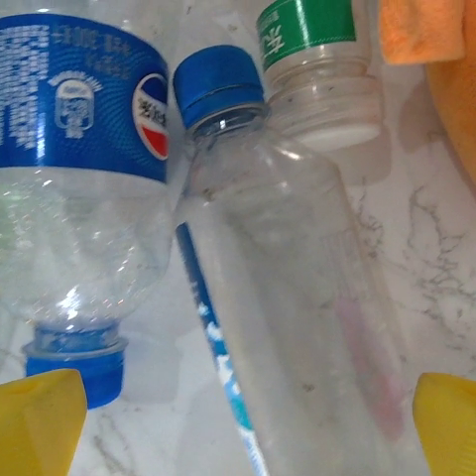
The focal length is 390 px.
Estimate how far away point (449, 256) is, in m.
0.17
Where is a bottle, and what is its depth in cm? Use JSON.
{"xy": [74, 215], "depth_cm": 10.4}
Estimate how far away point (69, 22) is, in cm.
10.3
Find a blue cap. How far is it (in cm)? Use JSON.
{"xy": [215, 79], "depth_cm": 12.2}
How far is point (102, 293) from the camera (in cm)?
11.5
